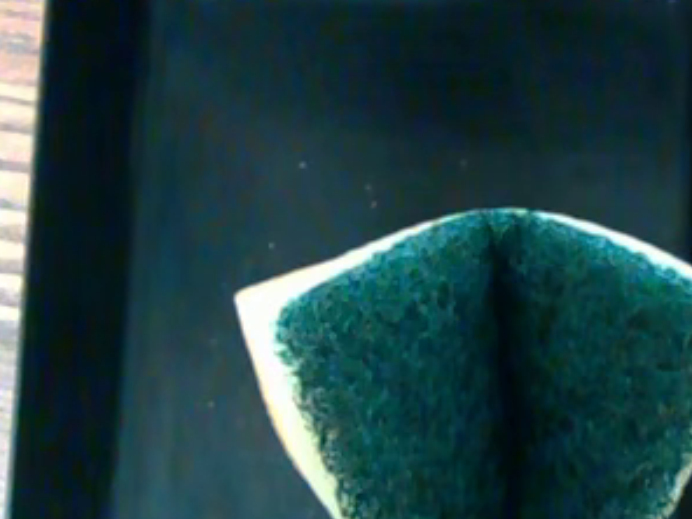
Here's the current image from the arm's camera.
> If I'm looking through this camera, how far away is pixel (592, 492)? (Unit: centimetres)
6.7 cm
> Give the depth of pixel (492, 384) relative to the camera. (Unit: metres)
0.078 m
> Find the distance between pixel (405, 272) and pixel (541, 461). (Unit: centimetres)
2.3 cm
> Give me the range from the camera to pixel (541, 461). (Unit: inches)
2.8 in
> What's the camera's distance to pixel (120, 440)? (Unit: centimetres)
24.7 cm
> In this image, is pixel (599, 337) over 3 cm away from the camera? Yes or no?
Yes
